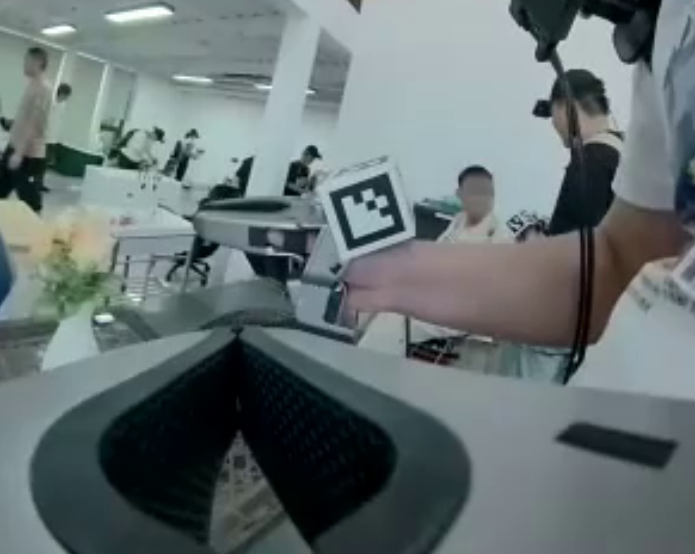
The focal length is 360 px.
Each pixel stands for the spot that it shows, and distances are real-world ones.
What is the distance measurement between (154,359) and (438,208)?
286.5cm

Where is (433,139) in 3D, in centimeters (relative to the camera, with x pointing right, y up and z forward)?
(83.6, 120.4, 326.1)

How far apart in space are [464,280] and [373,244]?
9.2 centimetres

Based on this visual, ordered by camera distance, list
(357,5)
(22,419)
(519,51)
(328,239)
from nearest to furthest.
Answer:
1. (22,419)
2. (328,239)
3. (519,51)
4. (357,5)

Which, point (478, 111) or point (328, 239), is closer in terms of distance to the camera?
point (328, 239)

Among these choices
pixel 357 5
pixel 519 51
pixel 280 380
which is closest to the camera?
pixel 280 380

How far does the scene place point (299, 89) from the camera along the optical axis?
2.818m

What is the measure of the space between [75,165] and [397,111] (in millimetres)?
4768

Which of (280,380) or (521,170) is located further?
(521,170)

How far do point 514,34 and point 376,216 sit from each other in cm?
363.9

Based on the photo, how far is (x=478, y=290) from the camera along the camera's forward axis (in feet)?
1.119

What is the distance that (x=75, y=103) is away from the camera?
160.98 inches

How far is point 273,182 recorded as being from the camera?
302.2cm

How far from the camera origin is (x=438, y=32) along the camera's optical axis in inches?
118.96

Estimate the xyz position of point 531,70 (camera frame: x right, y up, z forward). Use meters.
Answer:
(1.765, 1.677, 2.918)

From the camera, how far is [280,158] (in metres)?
2.974

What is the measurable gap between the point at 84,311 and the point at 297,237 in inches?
17.06

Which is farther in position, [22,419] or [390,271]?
[390,271]

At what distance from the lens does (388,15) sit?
10.204 feet

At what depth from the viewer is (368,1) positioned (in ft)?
10.276

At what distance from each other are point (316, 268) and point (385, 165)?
103mm

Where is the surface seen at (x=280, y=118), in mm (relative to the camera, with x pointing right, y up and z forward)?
(-523, 1331, 2839)

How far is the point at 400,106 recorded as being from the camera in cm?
328.6
